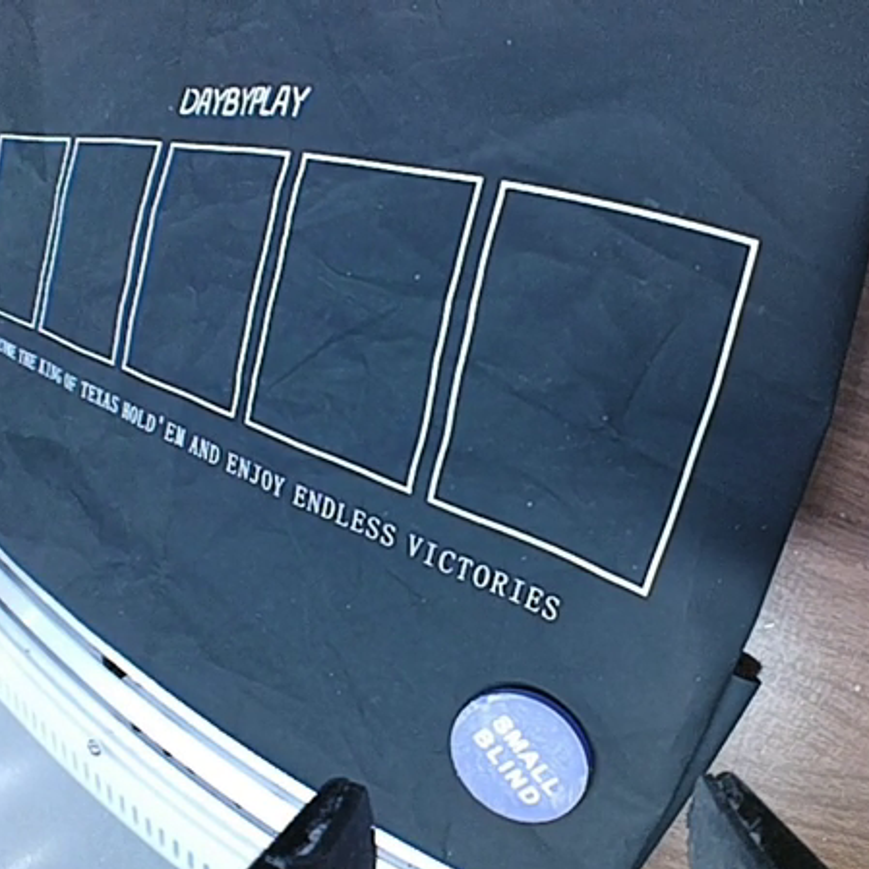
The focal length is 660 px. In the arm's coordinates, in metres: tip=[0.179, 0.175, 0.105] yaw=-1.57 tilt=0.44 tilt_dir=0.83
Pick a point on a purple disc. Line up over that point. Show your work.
Purple disc: at (521, 759)
Spot straight below the gripper: (633, 623)
Gap right in the image ≈ -0.034 m
Gap up in the image ≈ -0.050 m
Image right, in the arm's axes = (cos(yaw), sin(yaw)) = (cos(-1.57), sin(-1.57)) = (0.001, -1.000)
Image up, in the arm's axes = (-sin(yaw), cos(yaw)) = (1.000, 0.001)
Move = gap right · image right + gap up · image up = -0.034 · (0.001, -1.000) + (-0.050) · (1.000, 0.001) = (-0.050, 0.034) m
Target = tip + move = (0.179, 0.175) + (-0.050, 0.034) = (0.129, 0.209) m
Length of the move = √((-0.050)² + 0.034²) = 0.060 m
Lined up before moving (within 0.02 m)? 0.060 ≥ 0.02, so no
